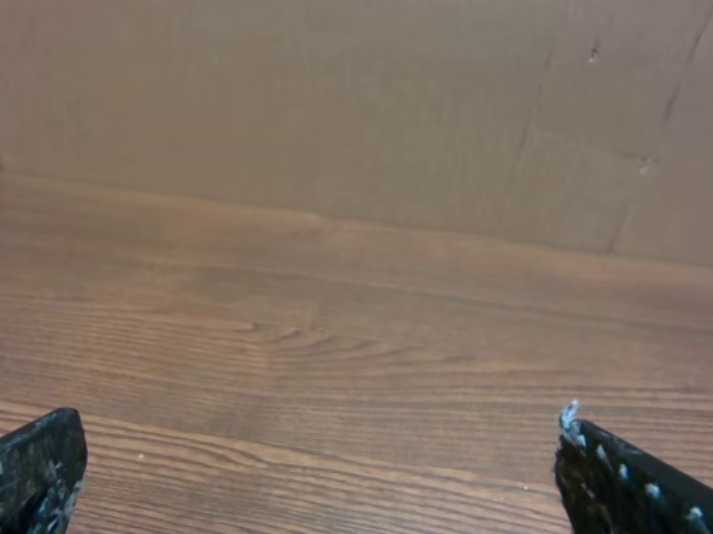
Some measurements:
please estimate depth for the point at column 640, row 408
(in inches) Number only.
14.6
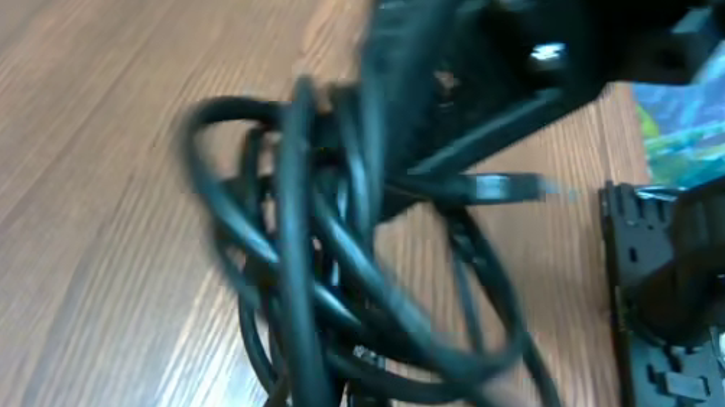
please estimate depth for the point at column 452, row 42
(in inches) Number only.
4.6
